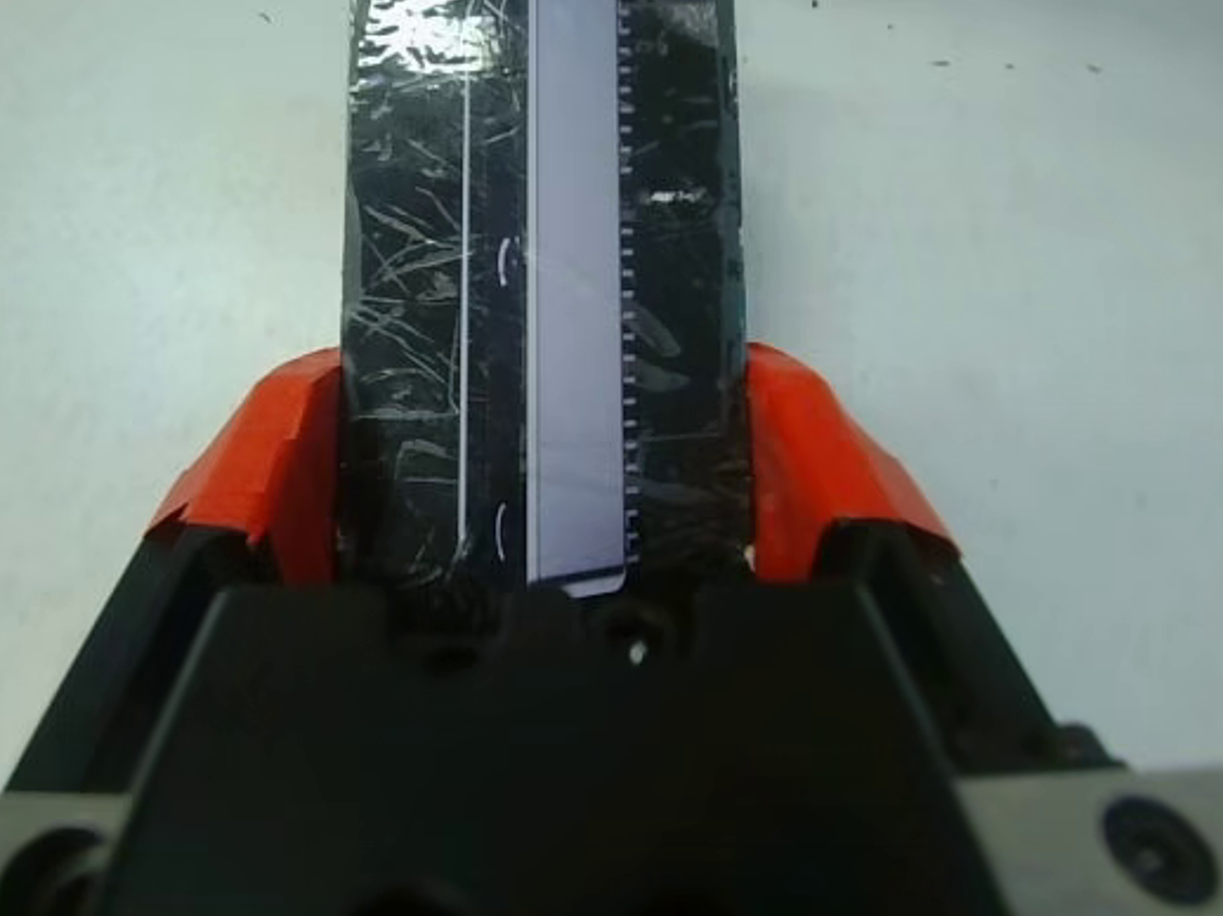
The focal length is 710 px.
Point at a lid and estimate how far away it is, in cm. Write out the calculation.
Location: (541, 239)
Opposite edges: (346, 262), (741, 248)
Apparent span = √((741 − 346)² + (262 − 248)²) = 395 px
Real span ≈ 6.1 cm
Depth = focal length × real span / apparent span = 710 × 6.1 / 395 = 11.0 cm
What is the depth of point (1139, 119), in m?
0.165
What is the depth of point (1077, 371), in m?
0.143
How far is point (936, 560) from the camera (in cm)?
7.7
